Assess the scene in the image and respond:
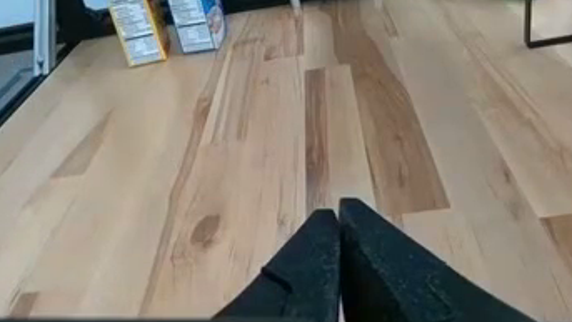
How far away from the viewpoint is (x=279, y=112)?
46.9 centimetres

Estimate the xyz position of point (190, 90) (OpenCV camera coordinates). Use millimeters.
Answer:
(-95, -71, 540)

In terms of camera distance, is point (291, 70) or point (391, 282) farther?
point (291, 70)

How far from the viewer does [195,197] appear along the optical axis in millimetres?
388

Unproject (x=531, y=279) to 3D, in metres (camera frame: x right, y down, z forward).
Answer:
(0.123, 0.059, 0.275)

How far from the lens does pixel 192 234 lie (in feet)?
1.165

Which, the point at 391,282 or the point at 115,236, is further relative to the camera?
the point at 115,236

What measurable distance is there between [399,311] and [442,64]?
0.453 meters

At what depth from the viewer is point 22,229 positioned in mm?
394

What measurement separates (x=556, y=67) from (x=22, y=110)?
0.527 m

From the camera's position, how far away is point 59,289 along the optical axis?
0.335 meters

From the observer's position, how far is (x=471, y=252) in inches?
11.70

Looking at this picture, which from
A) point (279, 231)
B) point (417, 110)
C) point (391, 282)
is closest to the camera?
point (391, 282)

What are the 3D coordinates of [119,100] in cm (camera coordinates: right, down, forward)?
(-17.1, -6.2, 55.2)

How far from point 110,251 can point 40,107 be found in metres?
0.291

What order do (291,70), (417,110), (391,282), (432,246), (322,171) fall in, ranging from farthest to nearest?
1. (291,70)
2. (417,110)
3. (322,171)
4. (432,246)
5. (391,282)

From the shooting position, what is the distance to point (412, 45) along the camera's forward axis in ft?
1.749

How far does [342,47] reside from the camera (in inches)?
22.10

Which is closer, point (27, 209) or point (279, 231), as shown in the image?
point (279, 231)

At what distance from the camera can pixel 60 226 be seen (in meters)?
0.390

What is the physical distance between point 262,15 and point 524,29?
331mm

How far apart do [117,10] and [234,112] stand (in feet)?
0.694

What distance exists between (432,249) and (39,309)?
0.758 ft
